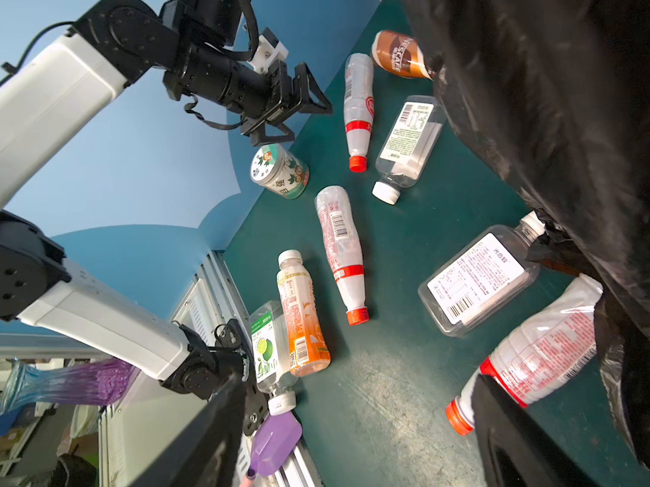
What's the z-distance of the spot at (332, 23) from the camera? A rough figure will do. Tell me briefly.
Answer: Close to 0.60 m.
What's the z-distance of the spot at (116, 176) from the camera? A rough figure will do. Tell me briefly.
Answer: Close to 0.59 m.
What's the z-distance of the spot at (327, 446) from the camera? A rough figure will do. Tell me briefly.
Answer: Close to 0.43 m.
What's the z-distance of the spot at (155, 175) from the camera? A rough figure will do. Tell me briefly.
Answer: Close to 0.62 m.
What's the z-distance of the spot at (314, 211) from the camera? A rough figure will do. Tell me briefly.
Answer: Close to 0.57 m.
What's the z-distance of the spot at (41, 257) from the camera? A rough figure will do. Tell me briefly.
Answer: Close to 0.30 m.
Range to the spot at (62, 260)? A rough figure will do. Answer in a sentence.
Answer: The depth is 0.34 m.
